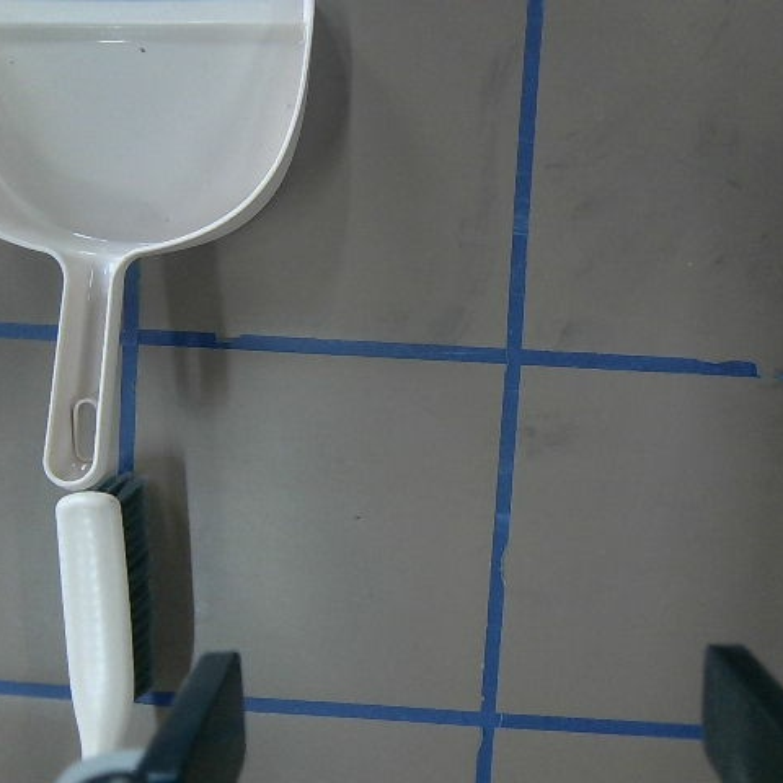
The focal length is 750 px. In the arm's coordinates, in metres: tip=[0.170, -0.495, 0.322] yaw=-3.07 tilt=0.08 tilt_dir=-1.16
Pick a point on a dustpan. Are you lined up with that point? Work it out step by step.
Dustpan: at (103, 134)
Spot straight below the gripper: (448, 474)
Offset right in the picture ~ -0.213 m
Offset up in the picture ~ 0.219 m
Picture right, in the arm's axes = (cos(yaw), sin(yaw)) = (cos(-3.07), sin(-3.07)) = (-0.997, -0.072)
Picture up, in the arm's axes = (-sin(yaw), cos(yaw)) = (0.072, -0.997)
Move = offset right * picture right + offset up * picture up = -0.213 * (-0.997, -0.072) + 0.219 * (0.072, -0.997) = (0.228, -0.203) m
New position = tip + move = (0.170, -0.495) + (0.228, -0.203) = (0.398, -0.698) m
Length of the move = sqrt(0.228**2 + (-0.203)**2) = 0.305 m
Lined up (within 0.02 m)? 0.305 >= 0.02, so no
